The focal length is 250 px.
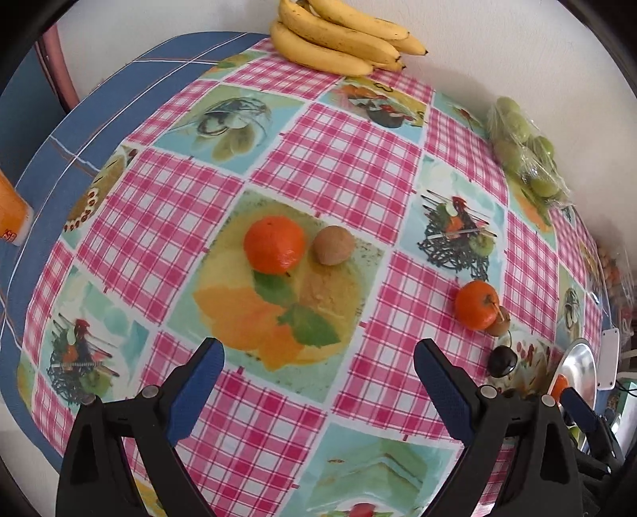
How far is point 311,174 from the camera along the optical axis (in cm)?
18.6

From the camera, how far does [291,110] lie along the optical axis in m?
0.206

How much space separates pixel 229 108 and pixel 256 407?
0.269m

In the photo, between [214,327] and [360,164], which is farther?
[360,164]

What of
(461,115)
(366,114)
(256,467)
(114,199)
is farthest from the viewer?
(461,115)

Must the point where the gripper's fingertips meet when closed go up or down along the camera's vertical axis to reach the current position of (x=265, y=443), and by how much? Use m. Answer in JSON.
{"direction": "down", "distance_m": 0.073}

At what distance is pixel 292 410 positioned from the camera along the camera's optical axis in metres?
0.136

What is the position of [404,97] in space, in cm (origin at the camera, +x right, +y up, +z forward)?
(11.6, 23.7, 25.0)

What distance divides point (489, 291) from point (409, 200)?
10.1 centimetres

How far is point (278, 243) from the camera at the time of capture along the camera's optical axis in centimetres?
13.5

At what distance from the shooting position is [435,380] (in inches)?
3.38

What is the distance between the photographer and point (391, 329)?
160 mm

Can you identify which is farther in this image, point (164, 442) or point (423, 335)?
point (423, 335)

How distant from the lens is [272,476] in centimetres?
11.8

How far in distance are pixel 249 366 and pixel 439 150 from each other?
272 mm

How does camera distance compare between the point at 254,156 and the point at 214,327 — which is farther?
the point at 254,156

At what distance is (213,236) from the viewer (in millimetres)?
161

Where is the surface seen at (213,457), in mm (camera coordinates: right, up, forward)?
(-69, -121, 116)

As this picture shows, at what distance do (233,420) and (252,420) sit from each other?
0.012m

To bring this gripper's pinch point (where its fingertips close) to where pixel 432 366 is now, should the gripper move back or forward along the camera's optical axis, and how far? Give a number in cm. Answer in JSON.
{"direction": "back", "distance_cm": 4.0}

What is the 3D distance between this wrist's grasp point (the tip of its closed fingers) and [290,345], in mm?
26

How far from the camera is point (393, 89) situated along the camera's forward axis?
0.253 m

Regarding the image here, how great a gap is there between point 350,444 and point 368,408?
0.028 metres

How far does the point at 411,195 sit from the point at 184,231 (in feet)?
0.614

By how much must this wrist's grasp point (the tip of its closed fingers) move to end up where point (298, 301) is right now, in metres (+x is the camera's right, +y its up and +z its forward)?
(-0.012, 0.017, 0.026)

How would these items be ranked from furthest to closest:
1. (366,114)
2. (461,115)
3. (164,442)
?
(461,115)
(366,114)
(164,442)

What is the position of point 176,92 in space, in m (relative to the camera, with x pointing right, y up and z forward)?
(-0.177, 0.227, 0.204)
